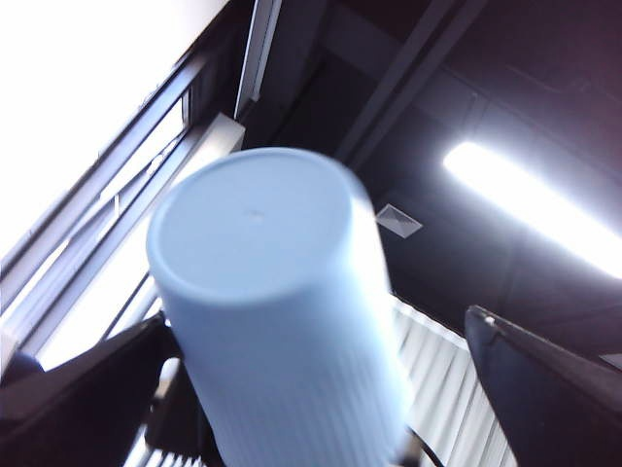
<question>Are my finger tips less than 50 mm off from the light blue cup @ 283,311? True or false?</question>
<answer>true</answer>
